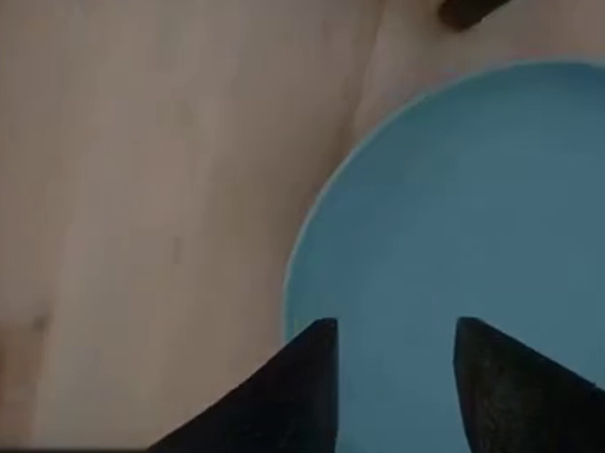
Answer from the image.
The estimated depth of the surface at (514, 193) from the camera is 0.199 m.
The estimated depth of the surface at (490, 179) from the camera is 0.198 m.
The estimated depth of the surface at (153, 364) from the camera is 0.210 m.
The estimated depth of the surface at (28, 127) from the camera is 0.199 m.
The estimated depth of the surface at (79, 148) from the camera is 0.200 m.
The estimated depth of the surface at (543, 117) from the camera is 0.192 m.
